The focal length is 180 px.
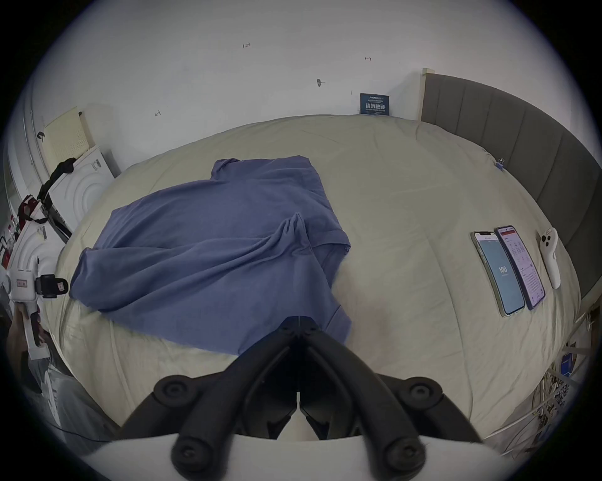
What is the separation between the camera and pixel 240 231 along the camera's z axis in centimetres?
23.3

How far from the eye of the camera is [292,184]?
0.924 ft

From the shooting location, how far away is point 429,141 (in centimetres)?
41.9

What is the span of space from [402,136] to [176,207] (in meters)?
0.644

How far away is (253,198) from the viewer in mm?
273

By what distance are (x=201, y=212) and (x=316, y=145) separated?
1.069 ft

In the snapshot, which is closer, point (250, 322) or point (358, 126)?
point (250, 322)

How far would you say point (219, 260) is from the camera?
0.193 meters

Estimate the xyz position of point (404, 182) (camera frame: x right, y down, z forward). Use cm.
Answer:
(18.9, -10.7, 28.1)

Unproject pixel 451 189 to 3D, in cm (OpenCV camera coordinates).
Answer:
(29.5, -10.0, 26.0)

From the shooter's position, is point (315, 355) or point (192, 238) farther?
point (192, 238)

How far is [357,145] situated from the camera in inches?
15.59

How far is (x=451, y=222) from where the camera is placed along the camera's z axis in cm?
21.4

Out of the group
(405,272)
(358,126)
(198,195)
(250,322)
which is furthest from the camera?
(358,126)

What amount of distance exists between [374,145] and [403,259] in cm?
34.8

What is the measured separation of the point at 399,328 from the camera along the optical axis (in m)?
0.142

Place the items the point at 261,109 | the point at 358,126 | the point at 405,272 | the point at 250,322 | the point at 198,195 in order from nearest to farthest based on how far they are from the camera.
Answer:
1. the point at 250,322
2. the point at 405,272
3. the point at 198,195
4. the point at 358,126
5. the point at 261,109

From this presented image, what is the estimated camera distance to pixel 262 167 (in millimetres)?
318

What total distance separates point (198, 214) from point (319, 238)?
21.0 cm

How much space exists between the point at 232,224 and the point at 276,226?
2.66 inches

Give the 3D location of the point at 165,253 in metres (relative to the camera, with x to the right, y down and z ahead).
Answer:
(-0.196, 0.018, 0.209)

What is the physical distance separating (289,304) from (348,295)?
60 millimetres

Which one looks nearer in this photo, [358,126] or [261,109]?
[358,126]
